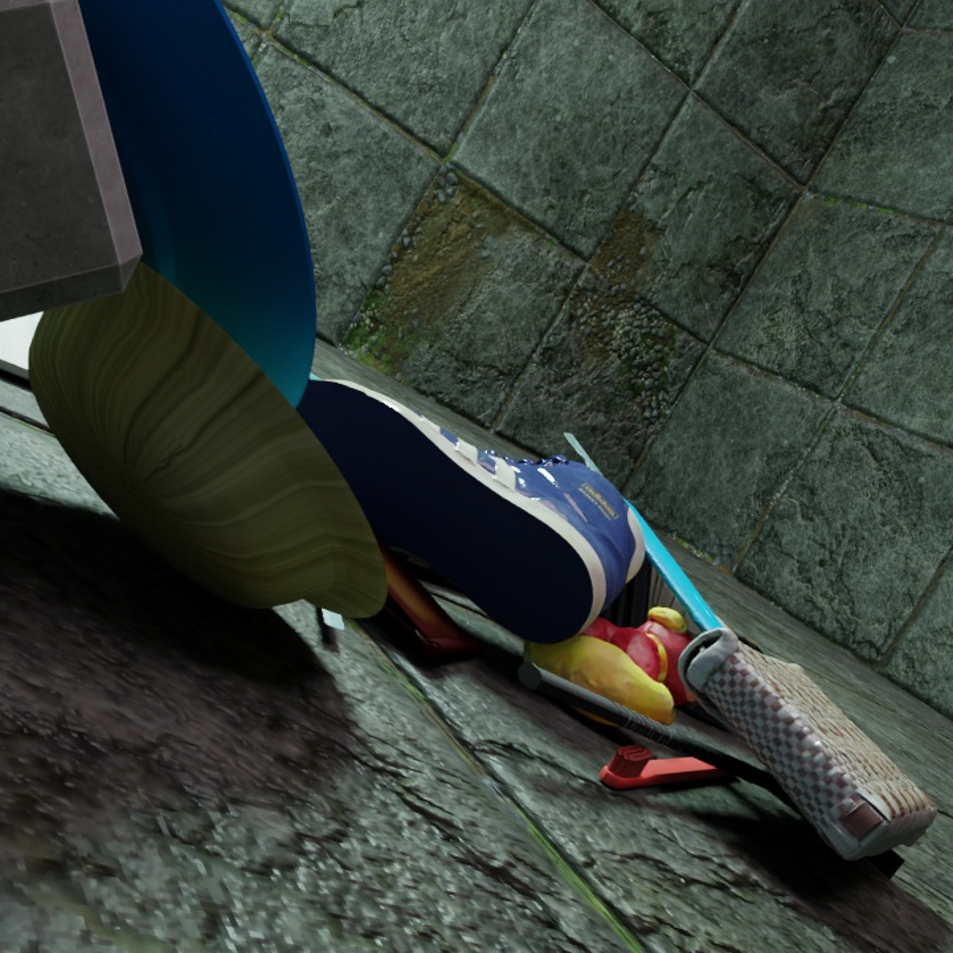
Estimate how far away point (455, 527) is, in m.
0.66
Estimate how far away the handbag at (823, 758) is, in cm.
63.9
